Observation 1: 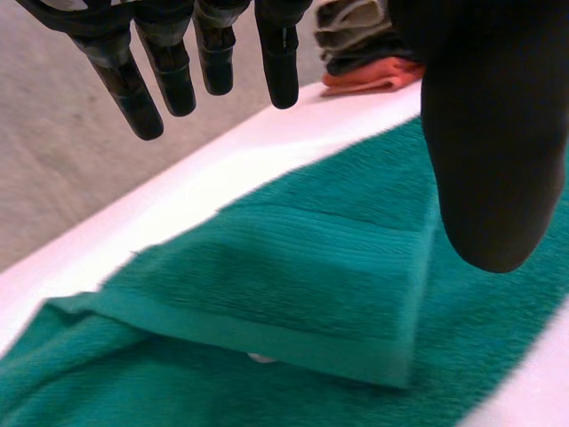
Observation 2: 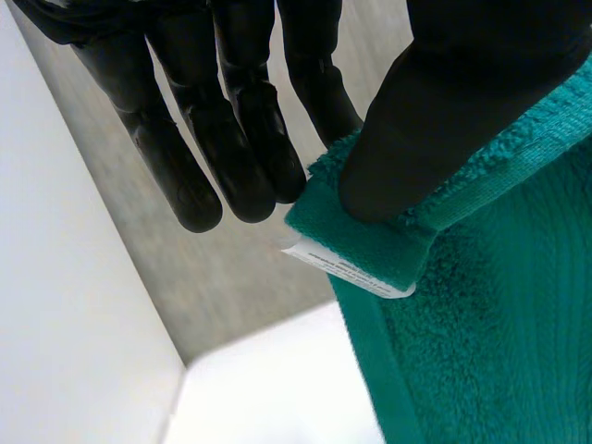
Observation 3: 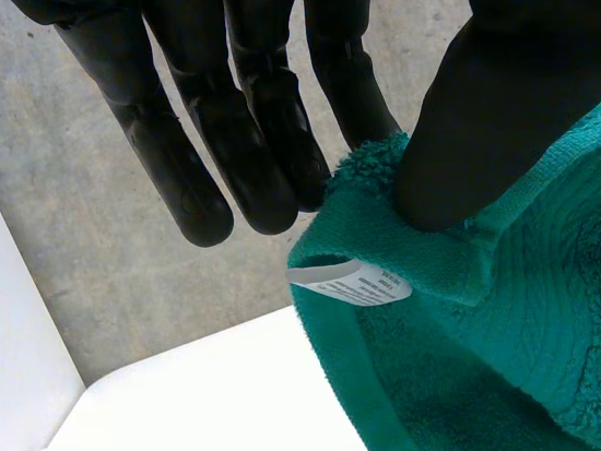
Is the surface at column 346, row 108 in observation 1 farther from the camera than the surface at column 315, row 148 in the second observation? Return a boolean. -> False
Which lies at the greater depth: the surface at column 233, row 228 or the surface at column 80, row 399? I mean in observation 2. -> The surface at column 233, row 228
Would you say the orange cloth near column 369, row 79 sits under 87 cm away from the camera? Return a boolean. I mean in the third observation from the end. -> True
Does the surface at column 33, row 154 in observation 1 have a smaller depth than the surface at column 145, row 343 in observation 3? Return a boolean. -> True
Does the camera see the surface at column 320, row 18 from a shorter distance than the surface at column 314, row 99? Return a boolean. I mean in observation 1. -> True
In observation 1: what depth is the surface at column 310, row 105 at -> 63.5 cm
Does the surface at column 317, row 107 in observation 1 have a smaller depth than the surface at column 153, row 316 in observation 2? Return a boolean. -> True
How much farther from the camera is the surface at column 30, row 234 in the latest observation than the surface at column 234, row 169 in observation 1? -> 13.4 cm
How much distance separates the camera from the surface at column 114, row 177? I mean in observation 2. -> 68.1 cm
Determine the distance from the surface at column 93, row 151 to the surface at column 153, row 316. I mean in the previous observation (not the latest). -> 33.1 cm
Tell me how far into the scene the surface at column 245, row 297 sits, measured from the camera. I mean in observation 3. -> 66.3 cm
